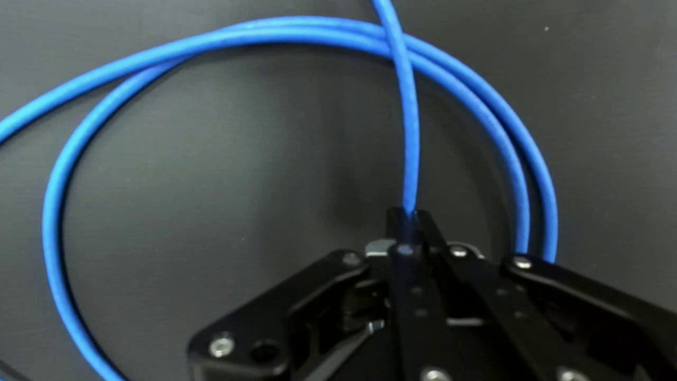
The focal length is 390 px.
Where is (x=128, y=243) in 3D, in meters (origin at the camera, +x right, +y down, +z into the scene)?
(-0.104, 0.025, 0.190)

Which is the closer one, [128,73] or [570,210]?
[128,73]

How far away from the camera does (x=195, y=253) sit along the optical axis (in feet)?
0.64

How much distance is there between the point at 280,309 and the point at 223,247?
106 millimetres

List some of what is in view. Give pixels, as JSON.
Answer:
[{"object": "blue cable", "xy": [411, 132]}]

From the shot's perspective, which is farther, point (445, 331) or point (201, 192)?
point (201, 192)

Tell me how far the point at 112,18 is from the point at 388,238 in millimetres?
137

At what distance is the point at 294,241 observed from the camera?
0.638 feet

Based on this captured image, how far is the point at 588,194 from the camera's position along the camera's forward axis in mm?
193

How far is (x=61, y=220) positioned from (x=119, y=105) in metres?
0.07

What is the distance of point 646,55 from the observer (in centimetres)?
16.8

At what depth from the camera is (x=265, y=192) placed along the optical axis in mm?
183

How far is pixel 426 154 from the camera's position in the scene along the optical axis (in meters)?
0.18

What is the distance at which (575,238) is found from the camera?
20.4 centimetres

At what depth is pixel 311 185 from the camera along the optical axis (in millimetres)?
183

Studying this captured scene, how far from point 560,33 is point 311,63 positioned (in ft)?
0.34

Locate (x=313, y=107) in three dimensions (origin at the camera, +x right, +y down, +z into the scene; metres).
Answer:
(-0.012, -0.037, 0.168)

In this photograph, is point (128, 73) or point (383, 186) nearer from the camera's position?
point (128, 73)
